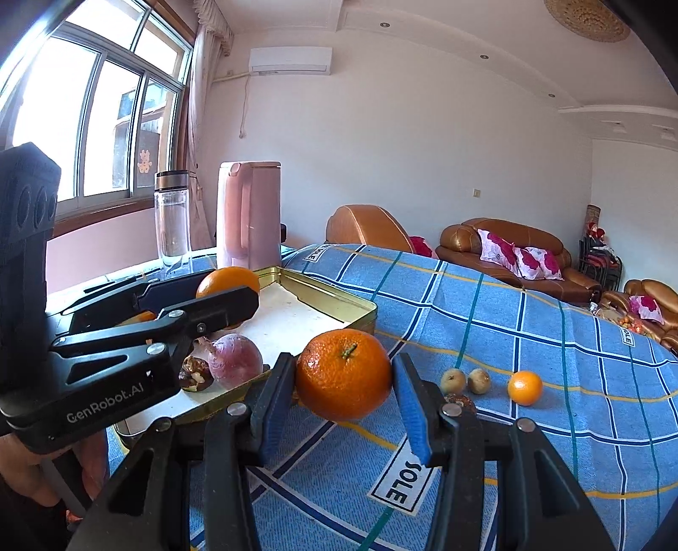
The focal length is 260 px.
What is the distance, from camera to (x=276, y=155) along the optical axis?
220.4 cm

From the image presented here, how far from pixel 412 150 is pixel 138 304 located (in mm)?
2735

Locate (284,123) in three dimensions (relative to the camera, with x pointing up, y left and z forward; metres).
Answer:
(1.618, 0.558, 2.079)

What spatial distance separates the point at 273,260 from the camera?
1.660 feet

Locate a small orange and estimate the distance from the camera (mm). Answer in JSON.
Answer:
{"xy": [525, 388], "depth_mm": 202}

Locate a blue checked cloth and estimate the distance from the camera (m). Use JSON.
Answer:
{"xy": [508, 318], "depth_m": 0.324}

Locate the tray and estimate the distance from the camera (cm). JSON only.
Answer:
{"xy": [339, 303], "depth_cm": 33.8}

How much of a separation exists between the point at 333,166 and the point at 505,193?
2.056m

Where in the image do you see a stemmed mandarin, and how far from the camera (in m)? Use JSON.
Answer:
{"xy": [343, 374], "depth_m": 0.105}

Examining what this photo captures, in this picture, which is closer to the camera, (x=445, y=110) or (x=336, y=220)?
(x=336, y=220)

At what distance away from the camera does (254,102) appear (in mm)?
1942

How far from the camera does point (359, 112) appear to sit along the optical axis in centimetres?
209.9

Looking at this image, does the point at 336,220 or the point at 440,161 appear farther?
the point at 440,161

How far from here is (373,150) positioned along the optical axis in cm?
227.1

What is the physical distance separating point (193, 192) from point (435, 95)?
102.68 inches

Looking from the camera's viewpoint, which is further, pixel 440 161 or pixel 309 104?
pixel 440 161

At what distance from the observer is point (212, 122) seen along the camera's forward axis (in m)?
1.958

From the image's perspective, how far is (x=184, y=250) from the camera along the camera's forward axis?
38.2 centimetres

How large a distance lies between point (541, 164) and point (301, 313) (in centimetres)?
376.3

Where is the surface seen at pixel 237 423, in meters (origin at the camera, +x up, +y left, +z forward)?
(-0.041, 0.032, 0.069)

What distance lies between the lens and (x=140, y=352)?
0.066 metres
